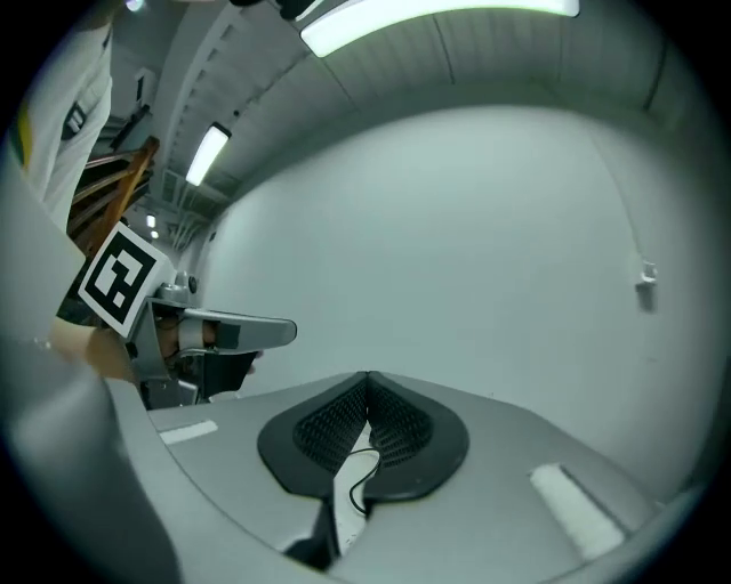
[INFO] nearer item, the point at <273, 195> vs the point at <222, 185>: the point at <273, 195>
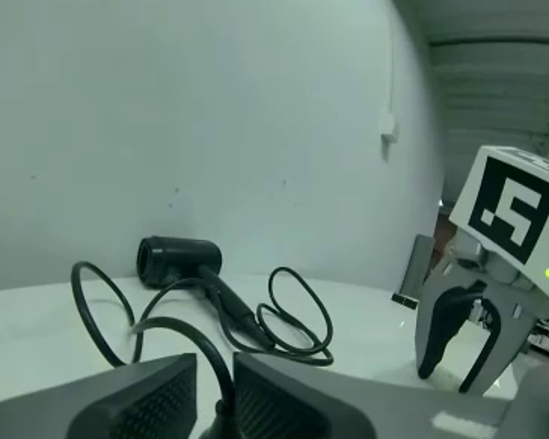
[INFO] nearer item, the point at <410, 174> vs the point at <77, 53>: the point at <77, 53>
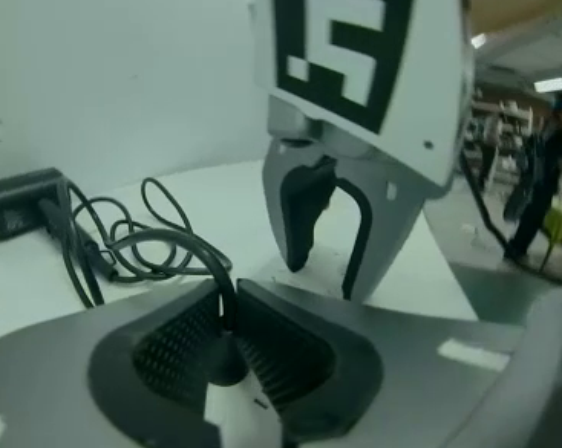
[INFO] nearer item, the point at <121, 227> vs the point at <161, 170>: the point at <121, 227>
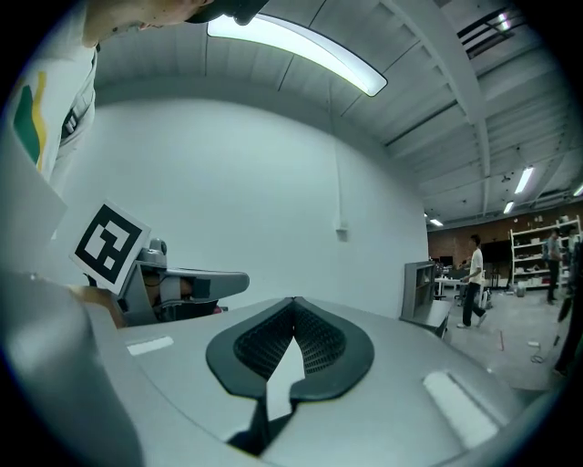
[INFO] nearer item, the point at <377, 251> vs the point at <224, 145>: the point at <224, 145>
